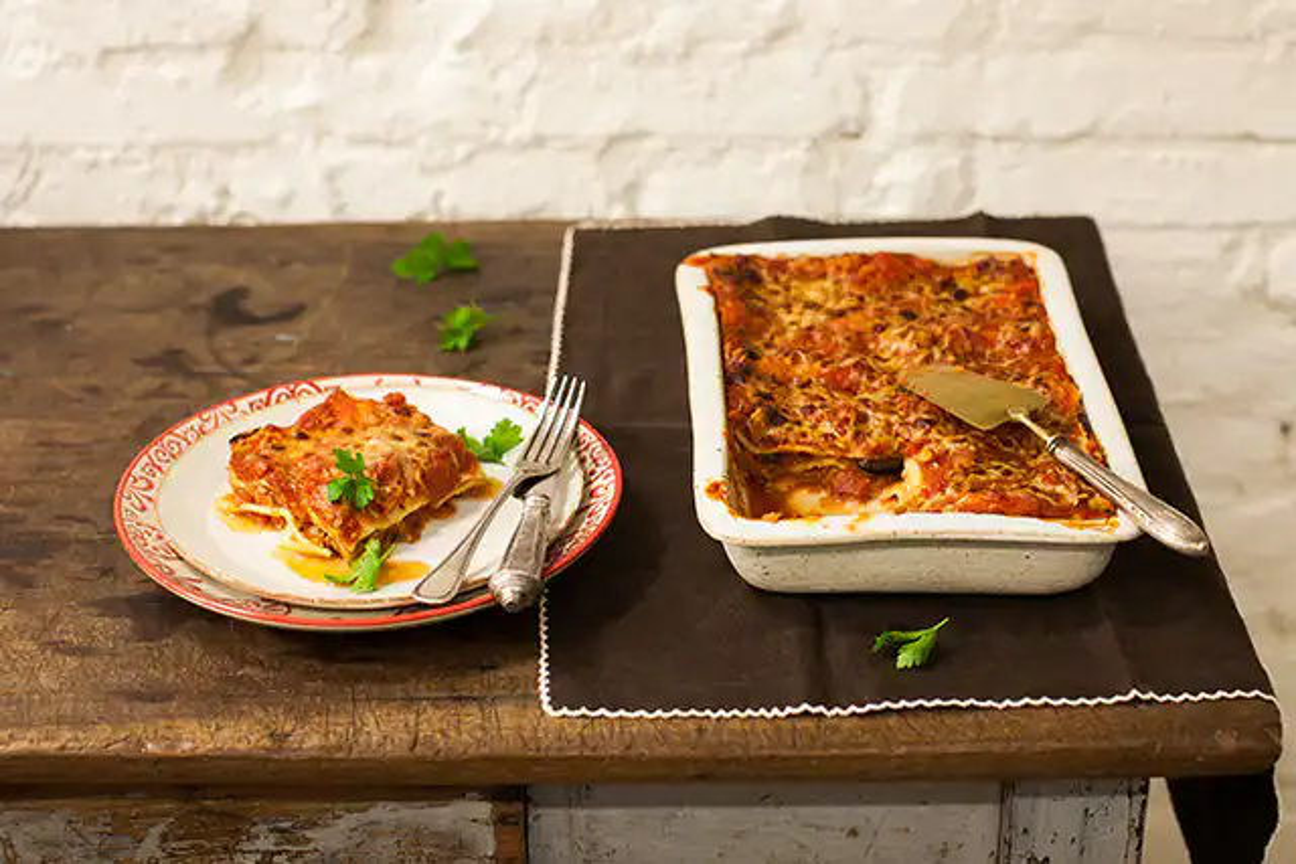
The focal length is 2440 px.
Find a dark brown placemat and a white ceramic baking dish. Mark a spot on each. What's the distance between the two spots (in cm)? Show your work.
Dark brown placemat: pixel (821, 642), depth ≈ 124.5 cm
White ceramic baking dish: pixel (904, 533), depth ≈ 121.2 cm
Difference across the image ≈ 6.9 cm
Depth difference = 124.5 − 121.2 = 3.3 cm
Total distance = √(difference across the image² + depth difference²) = √(6.9² + 3.3²) = 7.6 cm
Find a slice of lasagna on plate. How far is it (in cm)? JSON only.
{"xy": [349, 476], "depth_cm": 127.7}
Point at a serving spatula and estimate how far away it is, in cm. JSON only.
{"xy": [1062, 448], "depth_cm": 126.9}
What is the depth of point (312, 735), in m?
1.204
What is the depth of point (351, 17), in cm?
177.2
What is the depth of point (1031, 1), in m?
1.749
